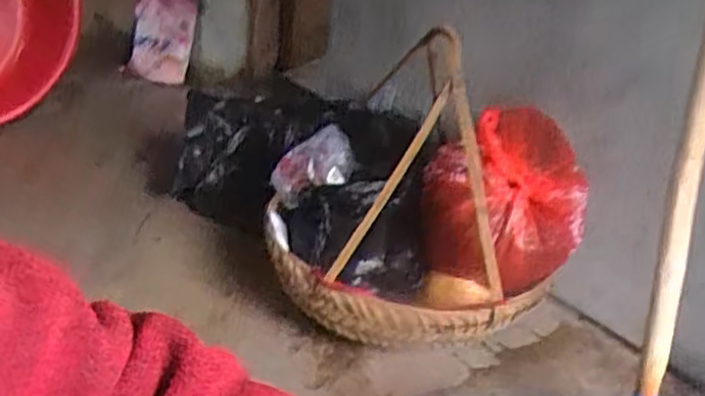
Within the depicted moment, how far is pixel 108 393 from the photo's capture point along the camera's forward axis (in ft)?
0.78

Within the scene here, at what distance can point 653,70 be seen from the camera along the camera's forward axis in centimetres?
98.2

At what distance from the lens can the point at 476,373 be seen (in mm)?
1071

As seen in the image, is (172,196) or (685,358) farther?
(172,196)

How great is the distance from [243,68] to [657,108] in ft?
5.37

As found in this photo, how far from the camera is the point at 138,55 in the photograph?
2286 millimetres

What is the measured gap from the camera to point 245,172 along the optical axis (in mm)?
1433

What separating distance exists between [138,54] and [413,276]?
1.56 meters

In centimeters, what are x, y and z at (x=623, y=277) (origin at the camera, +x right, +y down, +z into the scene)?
(42.1, 12.3, 110.2)

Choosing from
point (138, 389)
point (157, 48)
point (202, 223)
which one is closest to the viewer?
point (138, 389)

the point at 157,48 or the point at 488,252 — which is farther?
the point at 157,48

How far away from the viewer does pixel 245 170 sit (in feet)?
4.70

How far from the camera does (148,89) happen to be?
2.10 m

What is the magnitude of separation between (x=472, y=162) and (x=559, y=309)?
1.138 ft

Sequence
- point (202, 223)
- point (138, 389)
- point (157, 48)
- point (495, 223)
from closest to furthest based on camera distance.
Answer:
point (138, 389)
point (495, 223)
point (202, 223)
point (157, 48)

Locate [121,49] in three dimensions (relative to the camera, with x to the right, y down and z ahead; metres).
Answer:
(-0.728, -0.467, 2.230)

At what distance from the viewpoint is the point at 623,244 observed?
106.1 centimetres

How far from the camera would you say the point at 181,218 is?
1512 mm

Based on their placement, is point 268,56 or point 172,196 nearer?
point 172,196

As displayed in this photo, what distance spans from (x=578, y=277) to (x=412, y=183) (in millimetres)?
305

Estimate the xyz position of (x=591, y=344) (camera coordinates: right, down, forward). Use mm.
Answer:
(385, 237, 1145)

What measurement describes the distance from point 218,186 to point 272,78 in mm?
848

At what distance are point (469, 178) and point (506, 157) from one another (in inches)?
2.67
